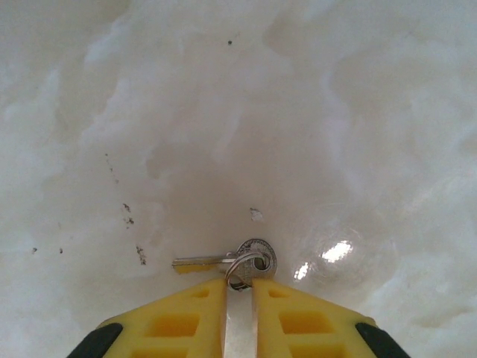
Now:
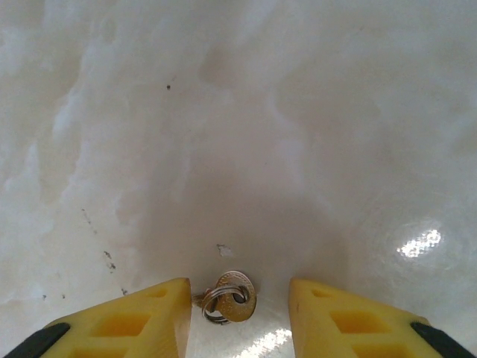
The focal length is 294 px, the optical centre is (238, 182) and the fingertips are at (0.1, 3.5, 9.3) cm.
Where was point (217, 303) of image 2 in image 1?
[238, 269]
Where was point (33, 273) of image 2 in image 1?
[24, 221]
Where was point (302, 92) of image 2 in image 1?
[353, 77]
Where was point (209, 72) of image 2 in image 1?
[273, 38]
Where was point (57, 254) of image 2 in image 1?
[61, 201]
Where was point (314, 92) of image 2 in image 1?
[363, 79]
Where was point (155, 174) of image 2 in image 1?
[198, 129]
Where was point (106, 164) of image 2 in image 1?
[144, 109]
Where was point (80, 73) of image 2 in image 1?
[131, 4]
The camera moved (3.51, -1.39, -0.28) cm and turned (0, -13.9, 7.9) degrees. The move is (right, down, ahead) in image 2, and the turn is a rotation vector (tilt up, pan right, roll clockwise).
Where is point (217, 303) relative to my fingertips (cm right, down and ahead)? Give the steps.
In image 1: (238, 269)
Lens distortion: small
Corrected for the turn = (238, 269) rotated by (0, 13.9, -7.9) degrees = (323, 266)
Disparity in x = 323 - 217 = 106 px
Pixels from centre = 323 - 238 = 85 px
Depth = (focal length * move right - pixels from centre * move ahead) / disparity = (294 * 3.51 - 85 * (-0.28)) / 106 = (1031.94 - (-23.8)) / 106 = 1055.74 / 106 = 10.0 cm
Right of the camera = (x - centre x) * depth / focal length = (217 - 238) * 10.0 / 294 = -0.7 cm
Down from the camera = (y - centre y) * depth / focal length = (303 - 182) * 10.0 / 294 = 4.1 cm
Offset = (right, down, depth) - fingertips = (-0.7, 4.1, 10.0) - (0.1, 3.5, 9.3) = (-0.8, 0.6, 0.7) cm
Would the fingertips close on that exact spot? yes
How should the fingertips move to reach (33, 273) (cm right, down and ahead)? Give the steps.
In image 1: (24, 221)
Lens distortion: small
Corrected for the turn = (24, 221) rotated by (0, 13.9, -7.9) degrees = (124, 237)
Disparity in x = 124 - 33 = 91 px
Pixels from centre = 124 - 238 = -114 px
Depth = (focal length * move right - pixels from centre * move ahead) / disparity = (294 * 3.51 - (-114) * (-0.28)) / 91 = (1031.94 - 31.92) / 91 = 1000.02 / 91 = 11.0 cm
Right of the camera: about -7.8 cm
Down from the camera: about 3.5 cm
Offset = (right, down, depth) - fingertips = (-7.8, 3.5, 11.0) - (0.1, 3.5, 9.3) = (-7.9, 0.0, 1.7) cm
Would the fingertips close on that exact spot? no
